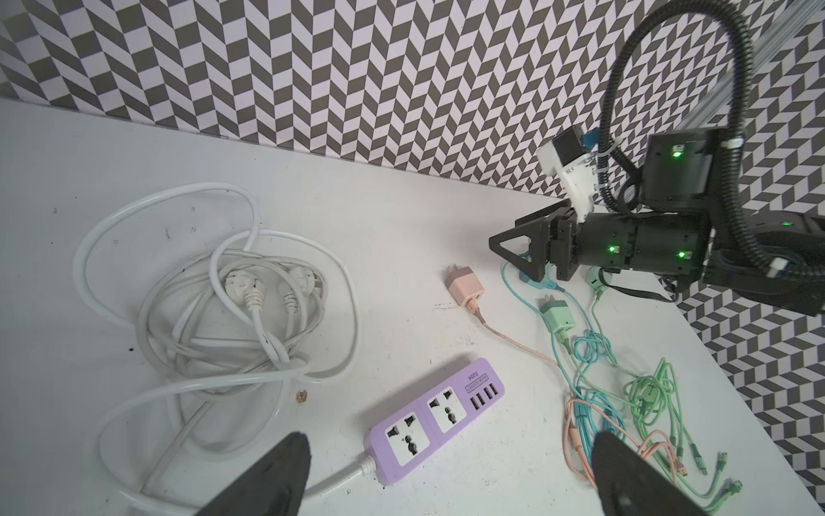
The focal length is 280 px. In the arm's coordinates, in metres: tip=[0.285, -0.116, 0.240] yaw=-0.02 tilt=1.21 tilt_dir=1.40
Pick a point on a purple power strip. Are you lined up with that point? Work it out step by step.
Purple power strip: at (437, 420)
Where the gripper would land if lowered vertically: (351, 515)
Error right in the picture ~ 0.069 m
Error up in the picture ~ 0.072 m
Picture right, in the arm's axes = (cos(yaw), sin(yaw)) = (cos(-0.02), sin(-0.02)) = (1.000, -0.020)
Picture up, in the arm's axes = (-sin(yaw), cos(yaw)) = (0.020, 1.000)
Move = error right * picture right + error up * picture up = 0.069 * (1.000, -0.020) + 0.072 * (0.020, 1.000) = (0.070, 0.071) m
Goal = tip + move = (0.285, -0.116) + (0.070, 0.071) = (0.355, -0.045) m
Length of the move = sqrt(0.070**2 + 0.071**2) = 0.100 m
Lined up (within 0.02 m)? 0.100 >= 0.02, so no
